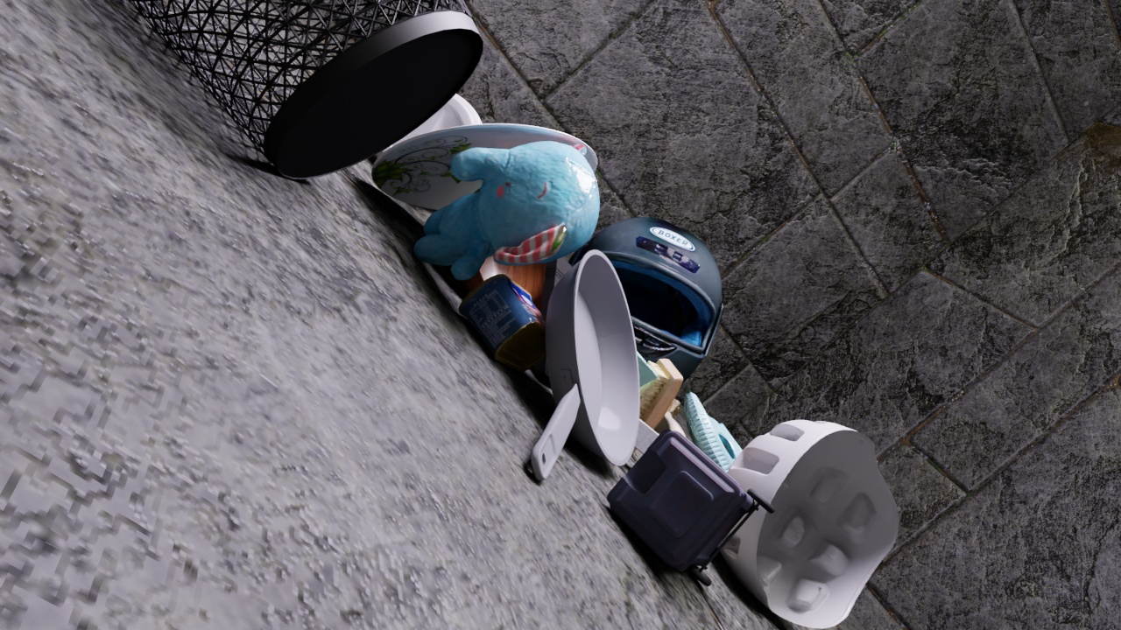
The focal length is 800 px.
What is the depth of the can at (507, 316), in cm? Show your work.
Edges: (480, 285), (539, 361)
Actual size across the view: about 8.7 cm
Size in pixels = sqrt((539 - 480)^2 + (361 - 285)^2) = 96 px
Distance = focal length * actual size / size in pixels = 800 * 8.7 / 96 = 72.5 cm
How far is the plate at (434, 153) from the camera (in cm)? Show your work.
Edges: (375, 184), (574, 136)
Actual size across the view: about 21.0 cm
Size in pixels = sqrt((574 - 375)^2 + (184 - 136)^2) = 205 px
Distance = focal length * actual size / size in pixels = 800 * 21.0 / 205 = 82.0 cm
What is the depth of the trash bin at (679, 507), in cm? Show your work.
Edges: (607, 495), (709, 583)
Actual size across the view: about 11.5 cm
Size in pixels = sqrt((709 - 607)^2 + (583 - 495)^2) = 135 px
Distance = focal length * actual size / size in pixels = 800 * 11.5 / 135 = 68.1 cm
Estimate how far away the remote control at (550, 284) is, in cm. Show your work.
Edges: (562, 257), (541, 384)
Actual size across the view: about 13.6 cm
Size in pixels = sqrt((562 - 541)^2 + (384 - 257)^2) = 129 px
Distance = focal length * actual size / size in pixels = 800 * 13.6 / 129 = 84.3 cm
